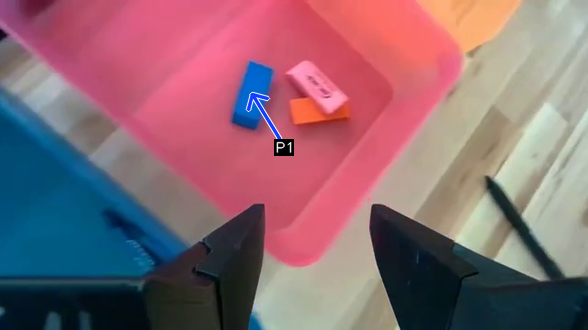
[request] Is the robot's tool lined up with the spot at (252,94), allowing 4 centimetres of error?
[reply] No
